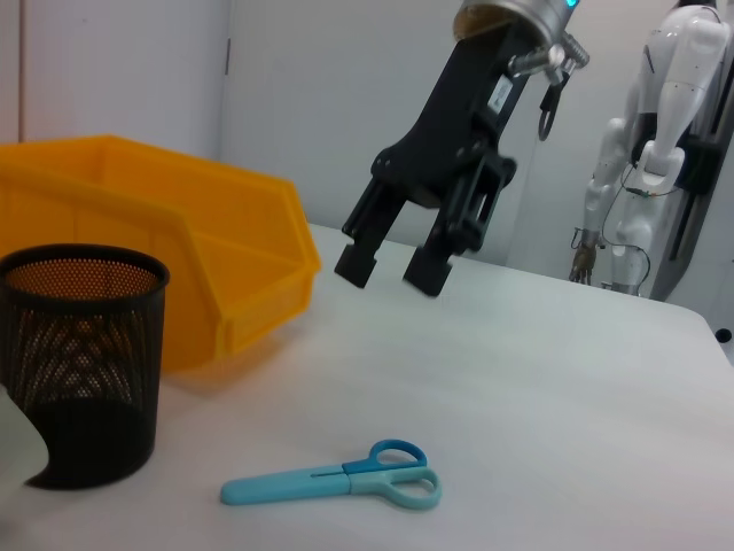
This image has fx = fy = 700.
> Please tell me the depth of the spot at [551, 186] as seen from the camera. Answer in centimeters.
258 cm.
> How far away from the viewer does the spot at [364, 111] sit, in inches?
34 in.
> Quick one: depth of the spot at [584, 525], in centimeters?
39 cm.
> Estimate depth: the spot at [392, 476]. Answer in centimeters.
40 cm.
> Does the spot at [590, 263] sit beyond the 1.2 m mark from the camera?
Yep.
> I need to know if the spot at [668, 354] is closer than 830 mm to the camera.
Yep.
